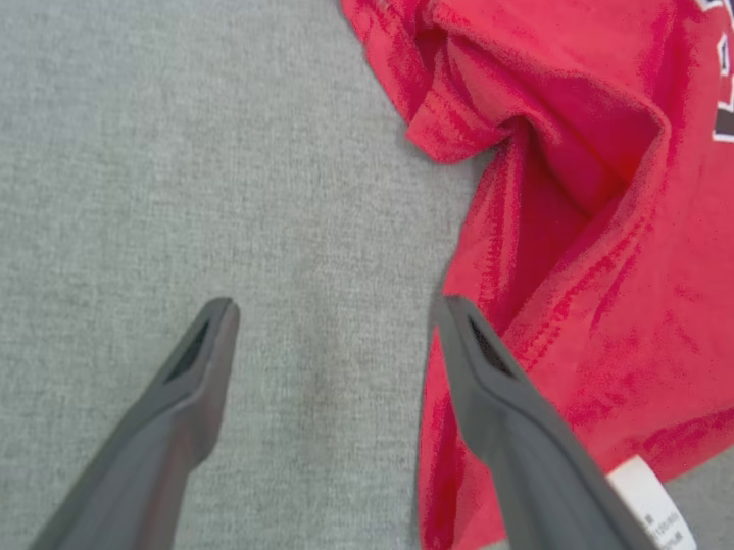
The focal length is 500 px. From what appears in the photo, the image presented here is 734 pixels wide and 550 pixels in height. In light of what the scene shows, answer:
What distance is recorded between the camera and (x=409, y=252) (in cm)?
16.8

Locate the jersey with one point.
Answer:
(693, 188)

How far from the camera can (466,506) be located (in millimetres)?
137

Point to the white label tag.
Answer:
(653, 510)

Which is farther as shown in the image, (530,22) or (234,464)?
(530,22)

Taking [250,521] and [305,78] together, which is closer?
[250,521]

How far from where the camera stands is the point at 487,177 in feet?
0.612

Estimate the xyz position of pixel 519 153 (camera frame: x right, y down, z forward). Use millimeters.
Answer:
(54, -44, 183)

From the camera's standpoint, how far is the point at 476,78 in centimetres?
16.8

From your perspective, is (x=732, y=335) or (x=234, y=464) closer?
(x=234, y=464)

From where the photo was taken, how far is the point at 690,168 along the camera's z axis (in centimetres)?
18.2

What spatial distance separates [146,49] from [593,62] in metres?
0.155

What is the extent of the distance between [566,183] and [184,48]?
142mm

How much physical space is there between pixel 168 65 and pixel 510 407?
0.152 metres

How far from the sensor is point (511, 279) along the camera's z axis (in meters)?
0.173

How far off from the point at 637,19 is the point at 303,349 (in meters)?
0.175

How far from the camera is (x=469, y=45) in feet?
0.550

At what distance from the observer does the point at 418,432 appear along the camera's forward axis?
0.491 feet

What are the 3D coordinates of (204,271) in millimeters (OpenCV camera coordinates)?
(-47, -1, 142)
